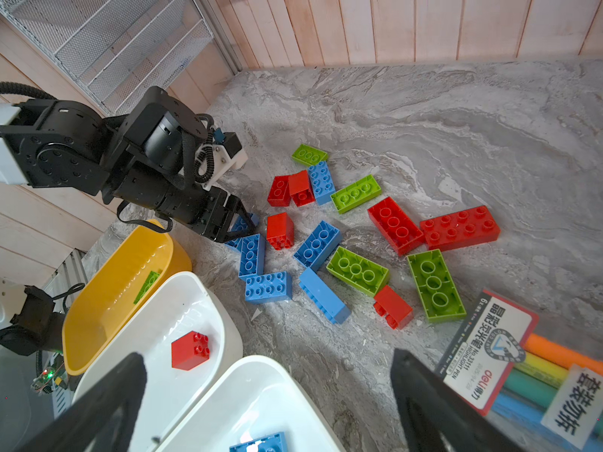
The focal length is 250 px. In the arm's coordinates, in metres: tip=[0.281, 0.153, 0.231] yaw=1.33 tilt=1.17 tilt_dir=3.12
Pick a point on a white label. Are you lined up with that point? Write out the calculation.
White label: at (565, 413)
Where the gripper would land if it went straight down: (365, 400)
Error right in the picture ≈ 0.139 m
Error up in the picture ≈ -0.012 m
Picture right, in the arm's axes = (cos(yaw), sin(yaw)) = (cos(1.33), sin(1.33)) = (0.238, 0.971)
Picture up, in the arm's axes = (-sin(yaw), cos(yaw)) = (-0.971, 0.238)
Move = error right · picture right + error up · picture up = 0.139 · (0.238, 0.971) + (-0.012) · (-0.971, 0.238) = (0.045, 0.132) m
Goal = tip + move = (0.281, 0.153) + (0.045, 0.132) = (0.326, 0.285) m
Distance to move = √(0.045² + 0.132²) = 0.139 m
Lined up (within 0.02 m)? 0.139 ≥ 0.02, so no
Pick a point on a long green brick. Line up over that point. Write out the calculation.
Long green brick: at (437, 292)
Where the gripper would land if it went straight down: (365, 400)
Error right in the picture ≈ 0.092 m
Error up in the picture ≈ 0.078 m
Picture right, in the arm's axes = (cos(yaw), sin(yaw)) = (cos(1.33), sin(1.33)) = (0.238, 0.971)
Picture up, in the arm's axes = (-sin(yaw), cos(yaw)) = (-0.971, 0.238)
Move = error right · picture right + error up · picture up = 0.092 · (0.238, 0.971) + 0.078 · (-0.971, 0.238) = (-0.054, 0.108) m
Goal = tip + move = (0.281, 0.153) + (-0.054, 0.108) = (0.227, 0.261) m
Distance to move = √((-0.054)² + 0.108²) = 0.121 m
Already lined up (within 0.02 m)? 0.121 ≥ 0.02, so no
